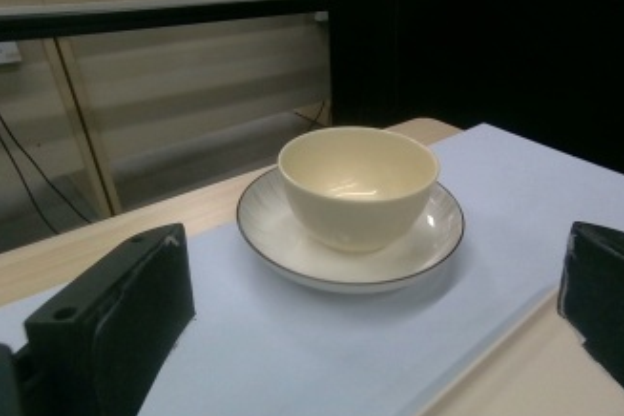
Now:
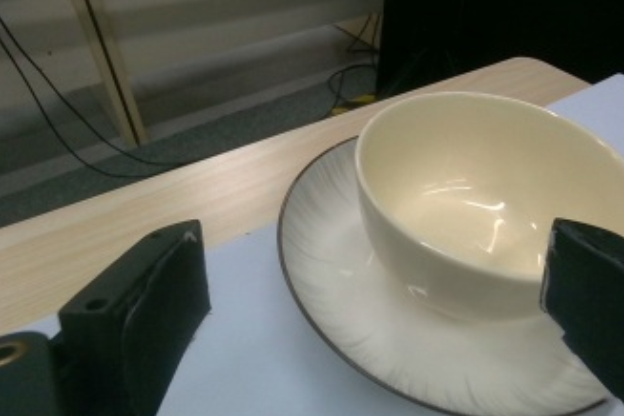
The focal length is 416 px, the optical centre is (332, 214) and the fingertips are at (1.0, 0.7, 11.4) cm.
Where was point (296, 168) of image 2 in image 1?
[248, 182]
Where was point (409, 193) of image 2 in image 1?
[320, 188]
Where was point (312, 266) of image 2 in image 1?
[260, 235]
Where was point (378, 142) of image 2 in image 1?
[294, 156]
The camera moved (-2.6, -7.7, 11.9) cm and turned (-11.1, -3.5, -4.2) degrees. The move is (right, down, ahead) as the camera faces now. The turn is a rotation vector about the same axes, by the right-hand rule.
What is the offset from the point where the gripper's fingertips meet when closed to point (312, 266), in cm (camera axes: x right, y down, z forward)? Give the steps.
Match in image 1: (260, 235)
Lens distortion: small
With the camera's turn undone = (260, 235) rotated by (11.1, 3.5, 4.2) degrees = (287, 150)
Shift in y = 150 − 266 = -116 px
Pixels from centre = 150 − 214 = -64 px
Depth = (focal length × move down − pixels from centre × move ahead) ÷ shift = (416 × (-7.7) − (-64) × 11.9) ÷ (-116) = (-3203.2 − (-761.6)) ÷ (-116) = -2441.6 ÷ (-116) = 21.0 cm
Right of the camera = (x − centre x) × depth ÷ focal length = (312 − 332) × 21.0 ÷ 416 = -1.0 cm
Down from the camera = (y − centre y) × depth ÷ focal length = (266 − 214) × 21.0 ÷ 416 = 2.6 cm
Offset = (right, down, depth) − fingertips = (-1.0, 2.6, 21.0) − (1.0, 0.7, 11.4) = (-2.0, 1.9, 9.6) cm
Is that point where the fingertips would close? no
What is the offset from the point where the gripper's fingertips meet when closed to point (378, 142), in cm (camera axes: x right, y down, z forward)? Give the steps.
Match in image 1: (294, 156)
Lens distortion: small
With the camera's turn undone = (294, 156) rotated by (11.1, 3.5, 4.2) degrees = (326, 69)
Shift in y = 69 − 142 = -73 px
Pixels from centre = 69 − 214 = -145 px
Depth = (focal length × move down − pixels from centre × move ahead) ÷ shift = (416 × (-7.7) − (-145) × 11.9) ÷ (-73) = (-3203.2 − (-1725.5)) ÷ (-73) = -1477.7 ÷ (-73) = 20.2 cm
Right of the camera = (x − centre x) × depth ÷ focal length = (378 − 332) × 20.2 ÷ 416 = 2.2 cm
Down from the camera = (y − centre y) × depth ÷ focal length = (142 − 214) × 20.2 ÷ 416 = -3.5 cm
Offset = (right, down, depth) − fingertips = (2.2, -3.5, 20.2) − (1.0, 0.7, 11.4) = (1.2, -4.2, 8.8) cm
Is that point where the fingertips would close? no
